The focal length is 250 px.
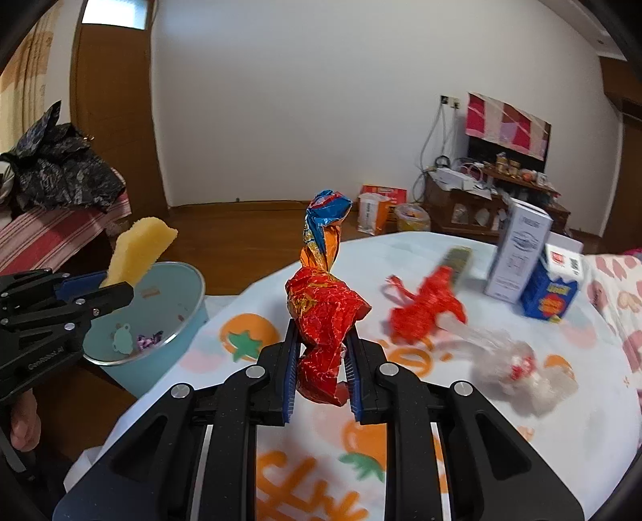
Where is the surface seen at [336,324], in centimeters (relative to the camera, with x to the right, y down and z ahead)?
(0.8, 2.4, 9.4)

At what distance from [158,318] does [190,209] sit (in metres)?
2.145

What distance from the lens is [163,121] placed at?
5.503ft

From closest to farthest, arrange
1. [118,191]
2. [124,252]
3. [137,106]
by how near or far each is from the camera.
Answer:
[124,252], [118,191], [137,106]

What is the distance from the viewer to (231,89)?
155.4 centimetres

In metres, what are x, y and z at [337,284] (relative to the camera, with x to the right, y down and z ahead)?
(0.009, 0.010, 0.114)

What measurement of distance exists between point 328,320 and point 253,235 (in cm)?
173.4

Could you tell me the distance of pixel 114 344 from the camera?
302mm

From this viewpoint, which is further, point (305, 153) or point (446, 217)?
point (305, 153)

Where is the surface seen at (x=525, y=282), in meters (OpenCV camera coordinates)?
(0.275, 0.026, 0.239)

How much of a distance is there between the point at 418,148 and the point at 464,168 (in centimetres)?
42.0

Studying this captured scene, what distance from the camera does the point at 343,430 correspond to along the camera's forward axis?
0.157 metres

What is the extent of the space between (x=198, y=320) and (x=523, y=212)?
1.343 ft

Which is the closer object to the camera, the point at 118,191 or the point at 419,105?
the point at 118,191

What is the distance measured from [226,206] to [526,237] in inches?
89.47

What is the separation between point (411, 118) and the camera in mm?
1601

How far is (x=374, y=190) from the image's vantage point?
1.842 meters

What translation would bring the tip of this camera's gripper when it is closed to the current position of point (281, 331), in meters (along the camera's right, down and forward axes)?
(-0.036, 0.031, 0.106)

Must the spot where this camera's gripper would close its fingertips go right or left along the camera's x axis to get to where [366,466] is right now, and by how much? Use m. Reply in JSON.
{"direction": "right", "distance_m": 0.034}

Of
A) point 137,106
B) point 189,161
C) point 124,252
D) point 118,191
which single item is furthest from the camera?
point 189,161

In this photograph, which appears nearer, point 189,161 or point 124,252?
point 124,252

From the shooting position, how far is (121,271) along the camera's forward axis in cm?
13.9

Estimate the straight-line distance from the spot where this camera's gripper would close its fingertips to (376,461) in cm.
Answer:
11.6

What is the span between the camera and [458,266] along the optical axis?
0.306 metres

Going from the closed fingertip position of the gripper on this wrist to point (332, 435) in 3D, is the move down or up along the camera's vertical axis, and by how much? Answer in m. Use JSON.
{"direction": "down", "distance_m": 0.094}

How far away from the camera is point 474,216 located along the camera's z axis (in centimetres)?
154.3

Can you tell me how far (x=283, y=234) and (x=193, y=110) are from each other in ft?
4.558
